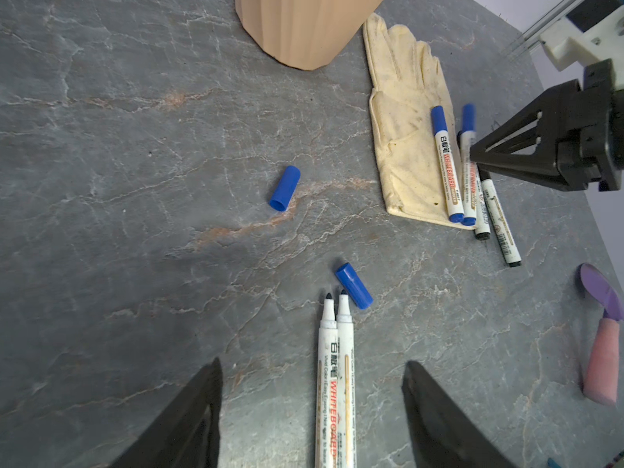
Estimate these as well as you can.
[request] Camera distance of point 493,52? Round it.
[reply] It's about 48 centimeters away.
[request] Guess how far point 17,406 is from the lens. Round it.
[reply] About 12 centimeters.
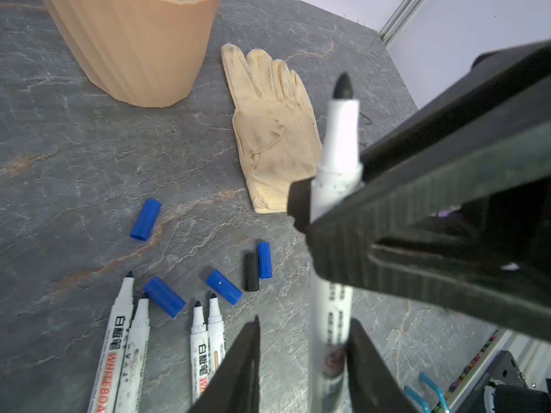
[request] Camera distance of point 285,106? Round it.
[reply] It's about 34 centimeters away.
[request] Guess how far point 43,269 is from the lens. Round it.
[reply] About 19 centimeters.
